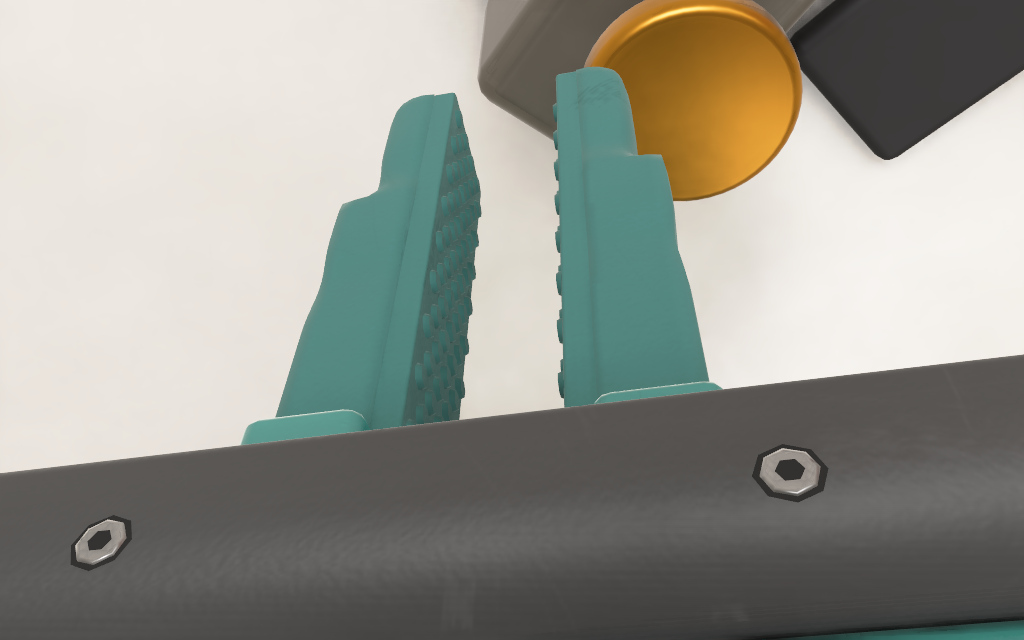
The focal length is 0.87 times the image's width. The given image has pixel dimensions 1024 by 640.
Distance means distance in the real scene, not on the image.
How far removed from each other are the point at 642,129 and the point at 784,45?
0.159ft

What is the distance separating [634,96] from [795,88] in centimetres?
4.9

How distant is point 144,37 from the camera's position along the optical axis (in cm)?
44.0

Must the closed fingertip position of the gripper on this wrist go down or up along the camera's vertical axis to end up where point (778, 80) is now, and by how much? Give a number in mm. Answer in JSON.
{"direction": "up", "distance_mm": 42}

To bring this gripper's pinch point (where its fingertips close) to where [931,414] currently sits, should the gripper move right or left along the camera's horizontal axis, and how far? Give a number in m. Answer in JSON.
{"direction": "right", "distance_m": 0.028}

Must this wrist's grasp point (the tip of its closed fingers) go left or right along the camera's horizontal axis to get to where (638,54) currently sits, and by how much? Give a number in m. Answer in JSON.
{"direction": "right", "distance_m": 0.037}

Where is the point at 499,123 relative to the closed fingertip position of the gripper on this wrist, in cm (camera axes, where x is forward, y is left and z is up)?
(31.7, 0.7, 7.2)

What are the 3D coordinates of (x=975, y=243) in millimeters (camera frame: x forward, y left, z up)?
(509, -265, 44)

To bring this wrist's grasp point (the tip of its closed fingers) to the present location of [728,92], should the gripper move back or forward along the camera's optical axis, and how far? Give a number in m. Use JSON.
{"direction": "forward", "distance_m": 0.125}

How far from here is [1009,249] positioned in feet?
1.677

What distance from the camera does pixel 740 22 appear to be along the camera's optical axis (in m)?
0.260

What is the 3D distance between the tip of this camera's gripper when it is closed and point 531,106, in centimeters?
21.9

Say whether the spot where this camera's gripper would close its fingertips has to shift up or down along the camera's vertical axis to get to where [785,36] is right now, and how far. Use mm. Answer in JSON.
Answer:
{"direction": "up", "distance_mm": 54}

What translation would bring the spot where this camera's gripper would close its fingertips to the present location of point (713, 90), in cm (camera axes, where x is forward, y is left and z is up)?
(12.5, -6.1, 4.0)

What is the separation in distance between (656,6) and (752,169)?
6.4 centimetres

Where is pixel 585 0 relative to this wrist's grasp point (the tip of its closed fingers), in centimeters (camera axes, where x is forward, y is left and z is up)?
(18.2, -2.7, 8.8)

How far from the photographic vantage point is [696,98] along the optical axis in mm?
277

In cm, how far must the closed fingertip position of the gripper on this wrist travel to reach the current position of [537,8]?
20.7

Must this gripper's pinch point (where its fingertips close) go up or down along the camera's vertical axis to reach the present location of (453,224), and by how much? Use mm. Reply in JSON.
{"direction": "down", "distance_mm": 18}

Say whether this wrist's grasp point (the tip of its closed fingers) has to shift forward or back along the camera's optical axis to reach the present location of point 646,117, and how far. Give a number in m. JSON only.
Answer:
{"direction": "forward", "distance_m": 0.132}
